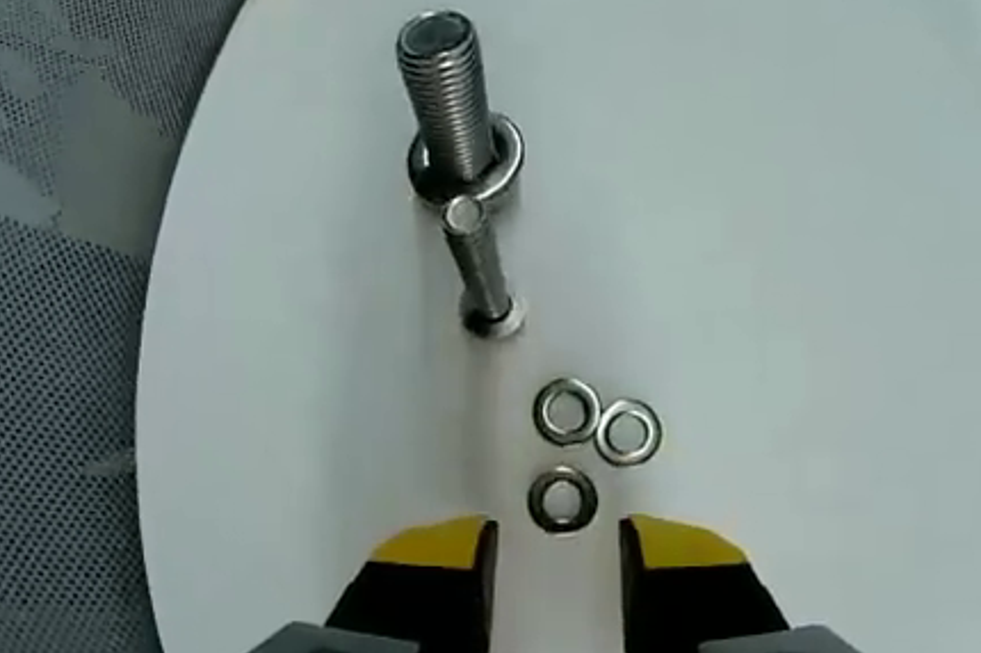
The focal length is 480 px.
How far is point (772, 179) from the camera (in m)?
0.161
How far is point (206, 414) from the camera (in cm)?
13.3
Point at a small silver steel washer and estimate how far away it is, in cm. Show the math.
Position in the image: (633, 412)
Edges: (628, 400), (628, 464)
Apparent span = 464 - 400 = 64 px
Real span ≈ 1.9 cm
Distance = focal length * real span / apparent span = 480 * 1.9 / 64 = 14.2 cm
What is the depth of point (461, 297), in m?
0.143
